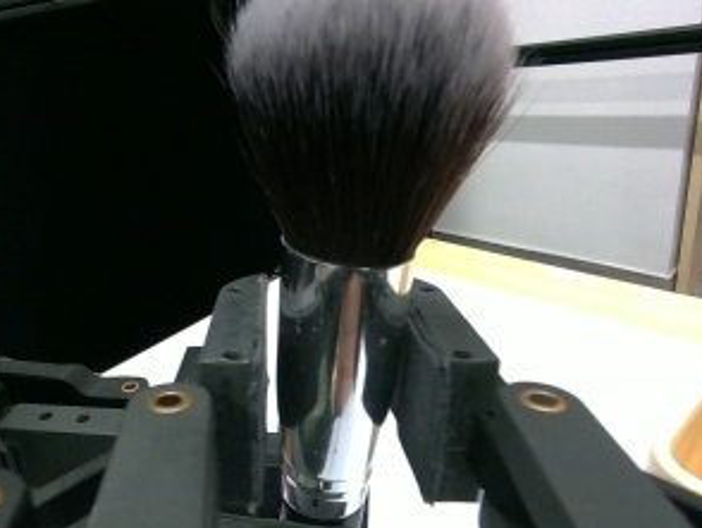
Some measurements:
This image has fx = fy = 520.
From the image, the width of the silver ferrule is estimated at 2.0 cm.
